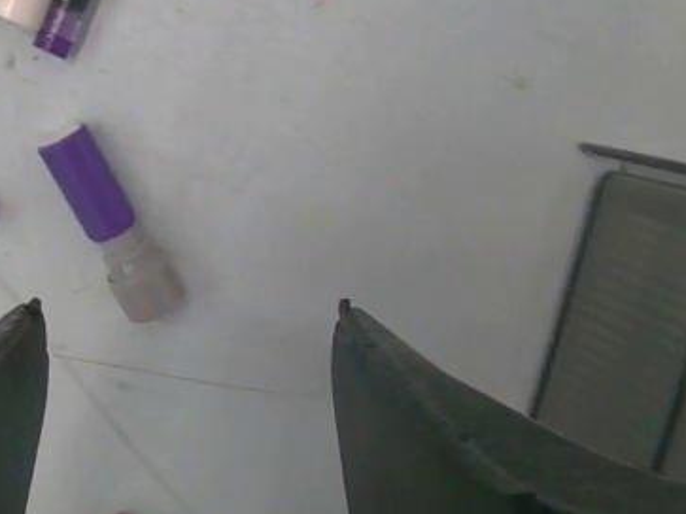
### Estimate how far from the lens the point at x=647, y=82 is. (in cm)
29.9 cm

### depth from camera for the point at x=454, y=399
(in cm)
10.3 cm

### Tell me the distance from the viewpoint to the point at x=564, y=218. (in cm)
29.8 cm

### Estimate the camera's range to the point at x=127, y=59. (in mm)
210 mm

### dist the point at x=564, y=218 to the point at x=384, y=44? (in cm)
9.5 cm

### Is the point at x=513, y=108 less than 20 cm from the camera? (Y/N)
N

